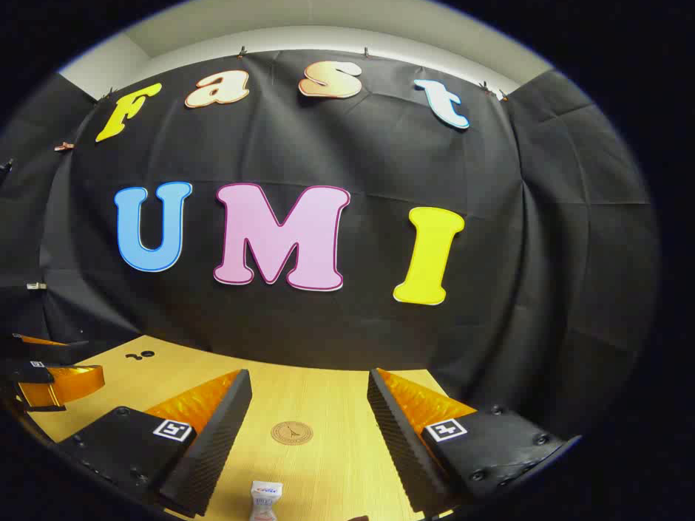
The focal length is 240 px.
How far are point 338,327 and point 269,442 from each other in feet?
1.451

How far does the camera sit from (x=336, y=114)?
0.613 m

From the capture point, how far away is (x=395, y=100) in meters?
0.626

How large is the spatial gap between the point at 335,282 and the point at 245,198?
15.10 inches

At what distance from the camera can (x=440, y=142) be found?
657 mm

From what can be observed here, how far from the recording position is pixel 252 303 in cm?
67.8

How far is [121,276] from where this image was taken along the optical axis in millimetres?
600

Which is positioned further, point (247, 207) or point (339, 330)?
point (339, 330)

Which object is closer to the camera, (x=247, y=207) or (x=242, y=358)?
(x=247, y=207)

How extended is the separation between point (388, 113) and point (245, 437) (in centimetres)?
106.0

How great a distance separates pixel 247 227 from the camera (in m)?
0.632

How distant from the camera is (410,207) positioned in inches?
26.32

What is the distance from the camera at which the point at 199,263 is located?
0.634 meters

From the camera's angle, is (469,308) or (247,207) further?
(469,308)

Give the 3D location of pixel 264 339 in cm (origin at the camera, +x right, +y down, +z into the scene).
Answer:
(-26.7, 29.7, 70.9)

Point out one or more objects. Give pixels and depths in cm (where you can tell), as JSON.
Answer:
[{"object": "small white toothpaste tube", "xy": [266, 503]}, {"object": "round tan coaster", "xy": [291, 432], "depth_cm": 37.5}]

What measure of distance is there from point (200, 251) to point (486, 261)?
35.98 inches

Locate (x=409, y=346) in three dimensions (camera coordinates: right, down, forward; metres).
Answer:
(0.220, 0.327, 0.744)
